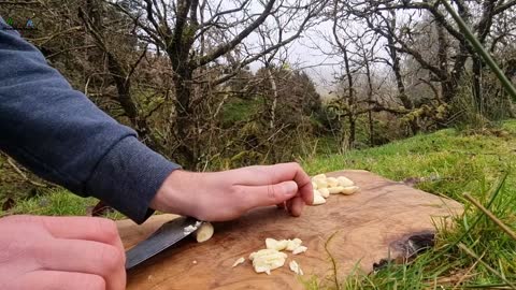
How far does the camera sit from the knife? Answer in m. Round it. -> approximately 0.57 meters
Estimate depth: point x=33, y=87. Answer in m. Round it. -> approximately 0.58 meters
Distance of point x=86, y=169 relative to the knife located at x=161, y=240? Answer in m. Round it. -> approximately 0.09 meters
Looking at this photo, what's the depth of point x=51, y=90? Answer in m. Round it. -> approximately 0.59 meters
